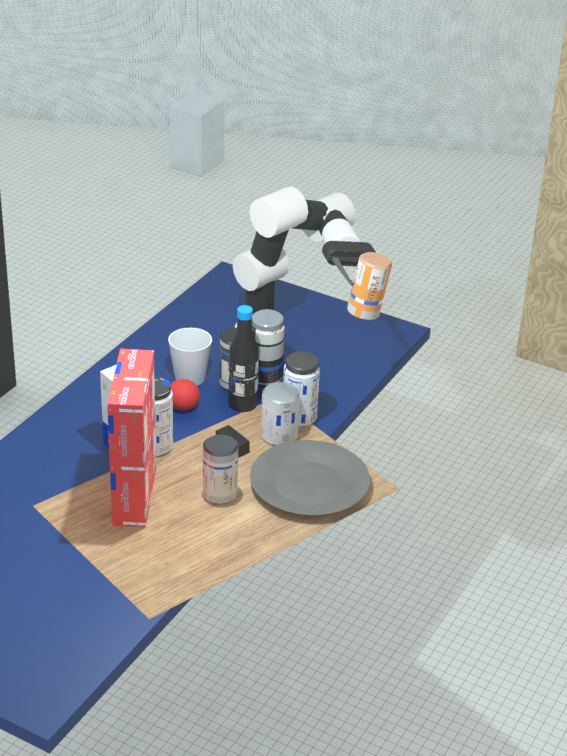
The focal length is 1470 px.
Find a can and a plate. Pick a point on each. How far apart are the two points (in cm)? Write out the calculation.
Can: pixel (369, 286), depth ≈ 287.2 cm
Plate: pixel (309, 477), depth ≈ 285.2 cm
Gap in the image plane ≈ 39.0 cm
Depth gap = 287.2 - 285.2 = 2.0 cm
Total distance = √(gap in the image plane² + depth gap²) = √(39.0² + 2.0²) = 39.1 cm
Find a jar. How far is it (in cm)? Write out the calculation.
Position in the image: (305, 382)
Edges: (301, 351), (301, 426)
Size in pixels = 426 - 351 = 75 px
True size ≈ 15.4 cm
Depth = focal length · true size / size in pixels = 1470 · 15.4 / 75 = 301.8 cm
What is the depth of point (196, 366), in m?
3.062
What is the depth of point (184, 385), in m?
2.994
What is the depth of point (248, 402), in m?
3.016
